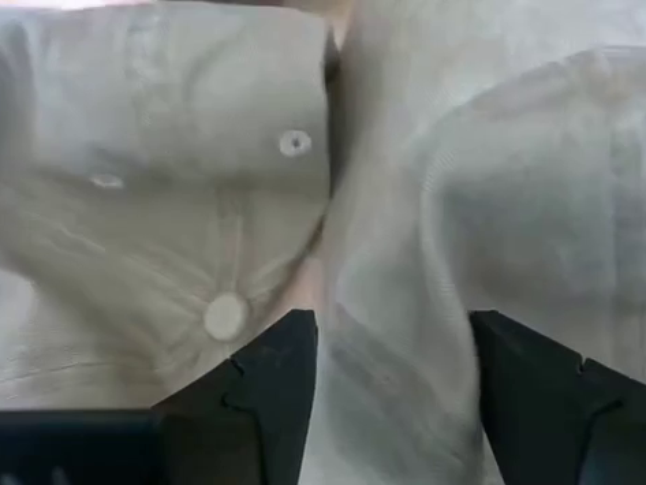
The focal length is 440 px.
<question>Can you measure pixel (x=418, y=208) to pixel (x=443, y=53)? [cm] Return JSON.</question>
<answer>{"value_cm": 4.5}</answer>
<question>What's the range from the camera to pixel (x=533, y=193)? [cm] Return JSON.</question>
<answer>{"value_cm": 8.9}</answer>
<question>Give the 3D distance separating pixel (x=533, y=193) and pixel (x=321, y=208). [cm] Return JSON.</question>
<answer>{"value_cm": 7.4}</answer>
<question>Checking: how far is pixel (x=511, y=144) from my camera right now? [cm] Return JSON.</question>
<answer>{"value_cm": 9.1}</answer>
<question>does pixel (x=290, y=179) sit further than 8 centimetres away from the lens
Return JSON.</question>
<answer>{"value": true}</answer>
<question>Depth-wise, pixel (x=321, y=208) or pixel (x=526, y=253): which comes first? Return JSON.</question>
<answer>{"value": "pixel (x=526, y=253)"}</answer>
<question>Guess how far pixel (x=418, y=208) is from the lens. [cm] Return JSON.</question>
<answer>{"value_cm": 9.7}</answer>
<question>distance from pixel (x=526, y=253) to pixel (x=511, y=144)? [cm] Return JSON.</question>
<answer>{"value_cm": 2.3}</answer>
